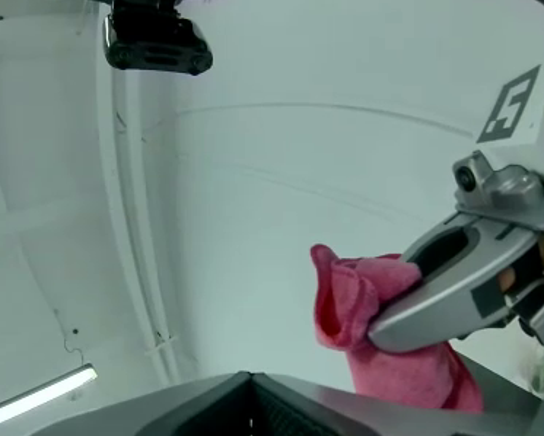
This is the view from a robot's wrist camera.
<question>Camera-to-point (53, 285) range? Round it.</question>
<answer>Roughly 1.3 m.</answer>
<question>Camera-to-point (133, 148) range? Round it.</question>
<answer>Roughly 1.2 m.</answer>
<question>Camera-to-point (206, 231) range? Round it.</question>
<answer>Roughly 1.4 m.</answer>
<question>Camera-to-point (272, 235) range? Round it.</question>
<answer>Roughly 1.1 m.</answer>
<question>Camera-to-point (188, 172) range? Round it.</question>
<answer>Roughly 1.4 m.</answer>
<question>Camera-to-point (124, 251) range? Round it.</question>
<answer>Roughly 1.3 m.</answer>
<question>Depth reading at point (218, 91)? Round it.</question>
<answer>Roughly 1.1 m.</answer>
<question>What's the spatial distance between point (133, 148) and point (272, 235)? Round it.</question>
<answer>Roughly 1.0 m.</answer>
